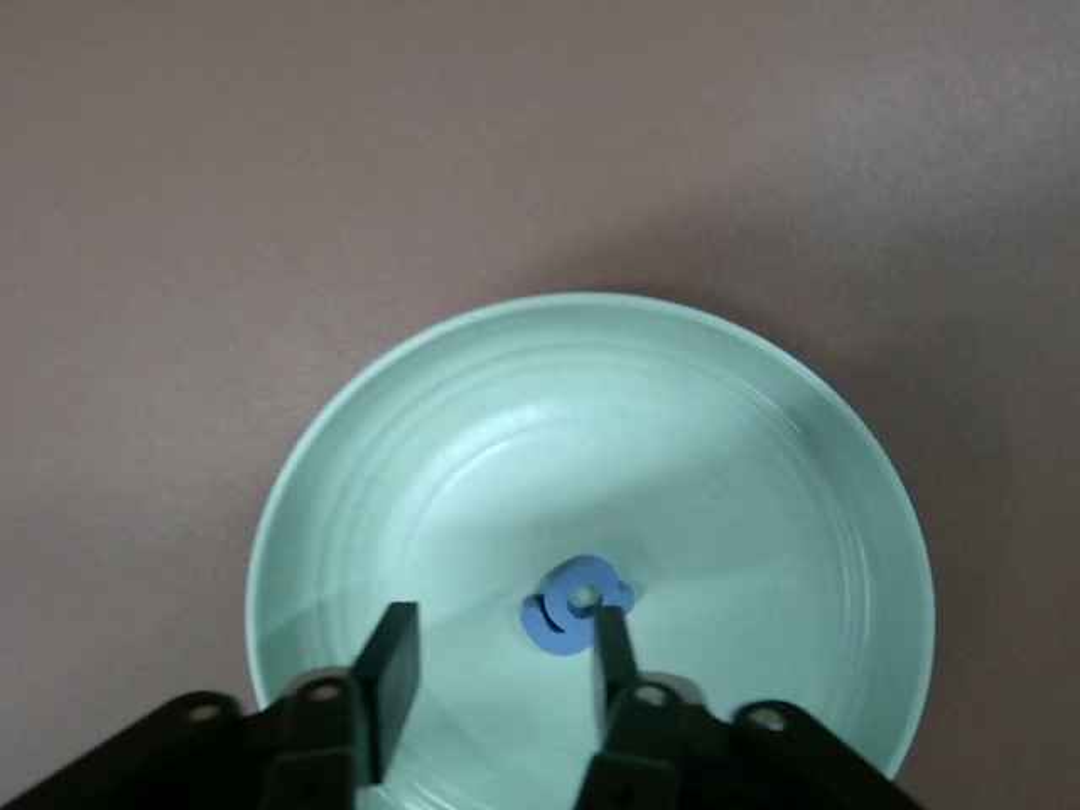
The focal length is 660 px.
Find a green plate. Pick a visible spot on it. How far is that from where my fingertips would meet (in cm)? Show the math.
Where the fingertips would meet: pixel (504, 659), depth ~ 16.4 cm
Green plate: pixel (542, 431), depth ~ 20.5 cm
Forward = object depth - fingertip depth = 20.5 - 16.4 = 4.1 cm
Right of the fingertips ~ 0.9 cm
Down from the fingertips ~ -5.6 cm
Straight-line distance = sqrt(forward**2 + right**2 + down**2) = sqrt(4.1**2 + 0.9**2 + (-5.6)**2) = 7.0 cm
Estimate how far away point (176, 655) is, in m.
0.224
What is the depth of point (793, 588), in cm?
20.7
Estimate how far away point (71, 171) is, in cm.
20.6
